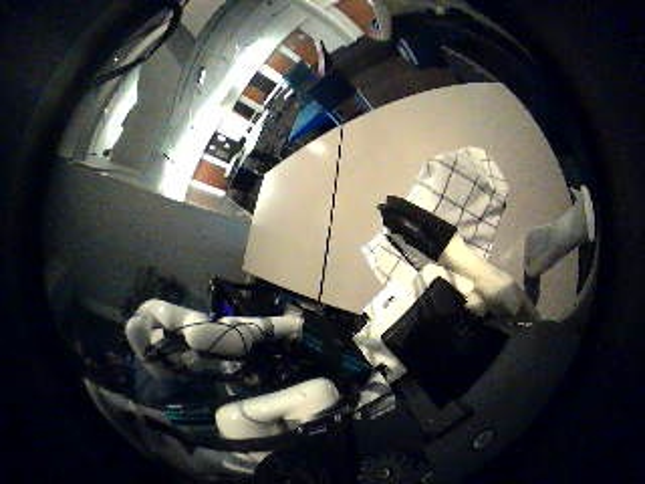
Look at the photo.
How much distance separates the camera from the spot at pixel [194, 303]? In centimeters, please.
166.8 cm

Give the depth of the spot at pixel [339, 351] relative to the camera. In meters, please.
0.458 m

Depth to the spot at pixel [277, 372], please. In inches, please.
18.7 in

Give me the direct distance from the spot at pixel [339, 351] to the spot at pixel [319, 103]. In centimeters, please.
204.9 cm

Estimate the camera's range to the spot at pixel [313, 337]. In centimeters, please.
54.9 cm

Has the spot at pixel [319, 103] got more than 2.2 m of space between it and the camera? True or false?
false

